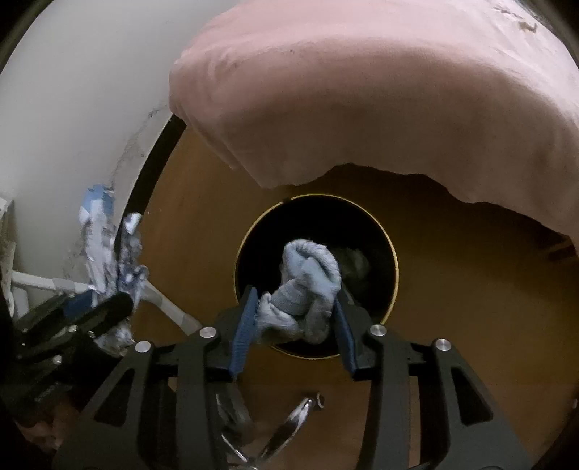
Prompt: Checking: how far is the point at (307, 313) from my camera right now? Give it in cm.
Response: 11.1 centimetres

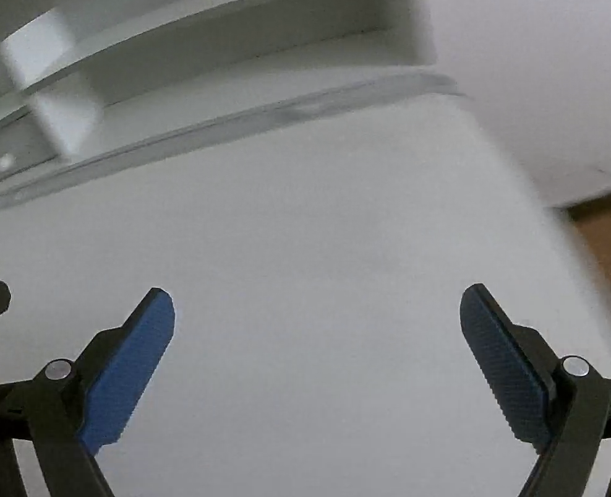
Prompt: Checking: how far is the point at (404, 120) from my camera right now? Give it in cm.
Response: 33.0 centimetres

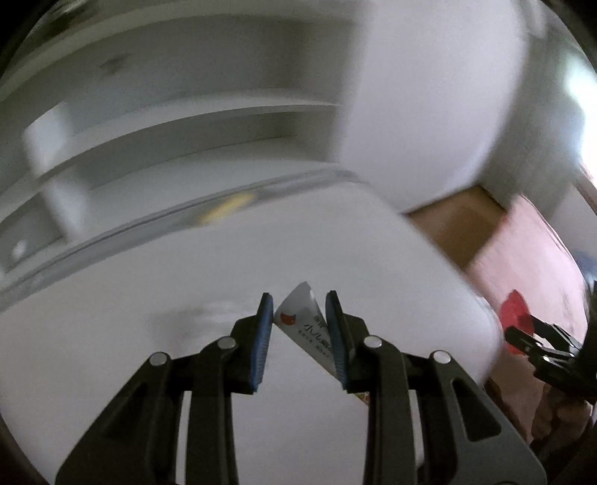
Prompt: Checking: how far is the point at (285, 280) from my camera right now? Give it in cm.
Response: 24.6 centimetres

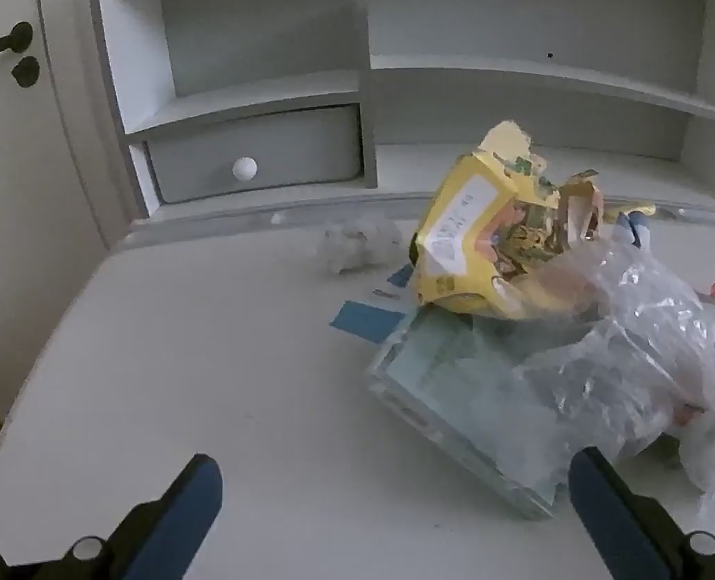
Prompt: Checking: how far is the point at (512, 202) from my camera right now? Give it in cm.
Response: 19.3 centimetres

